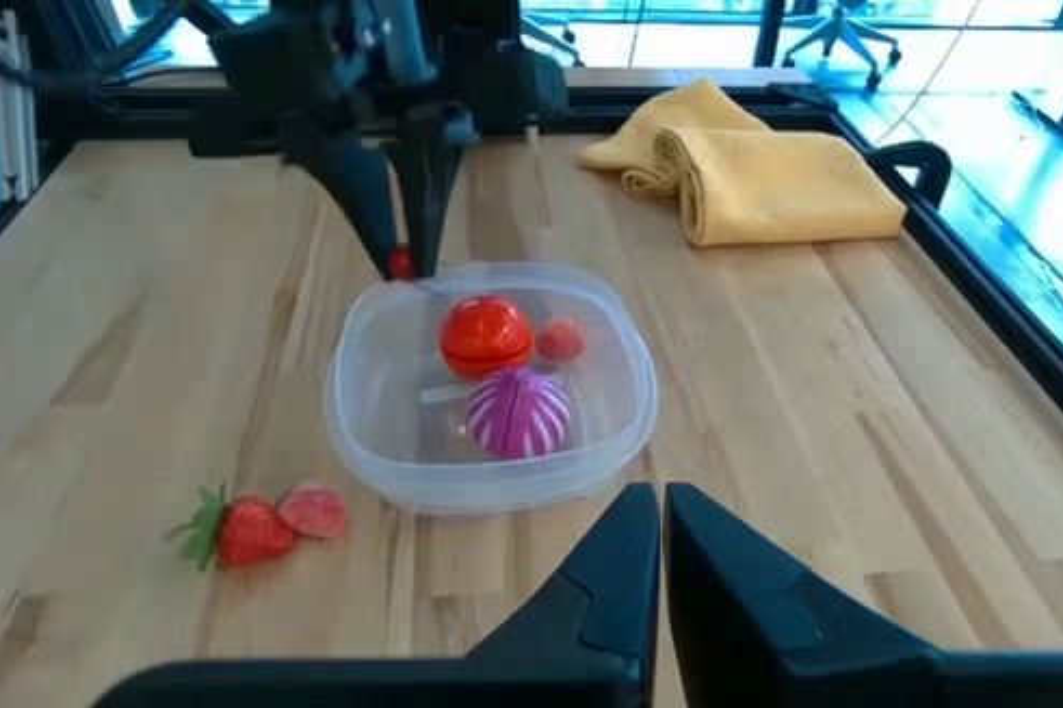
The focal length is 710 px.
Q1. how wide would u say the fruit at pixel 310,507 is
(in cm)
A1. 3.3 cm

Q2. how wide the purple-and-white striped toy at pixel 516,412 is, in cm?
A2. 5.5 cm

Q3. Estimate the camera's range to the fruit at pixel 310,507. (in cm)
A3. 35.2 cm

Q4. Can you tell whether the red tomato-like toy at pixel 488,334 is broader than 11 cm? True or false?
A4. false

